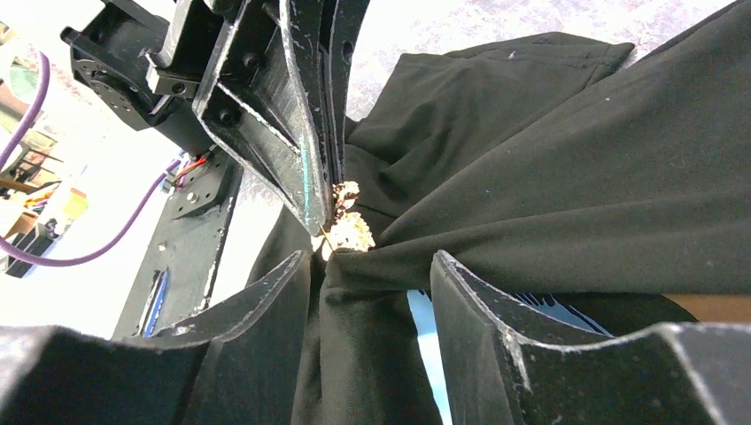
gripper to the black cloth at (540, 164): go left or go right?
right
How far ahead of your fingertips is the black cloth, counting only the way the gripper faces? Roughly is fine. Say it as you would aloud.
four centimetres
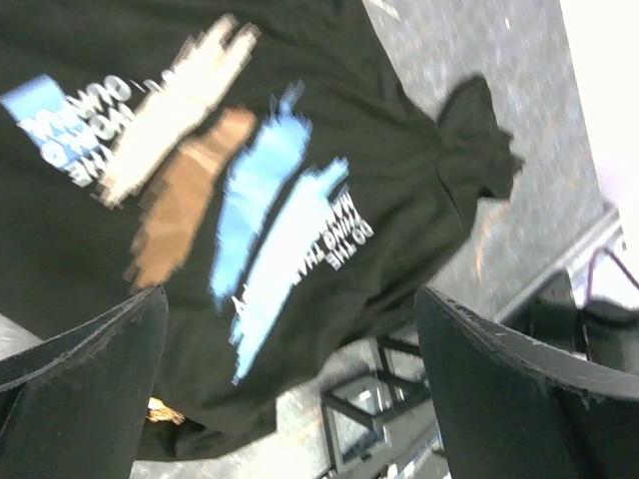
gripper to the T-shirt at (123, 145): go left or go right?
left
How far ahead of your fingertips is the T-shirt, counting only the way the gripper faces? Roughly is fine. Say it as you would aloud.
sixteen centimetres
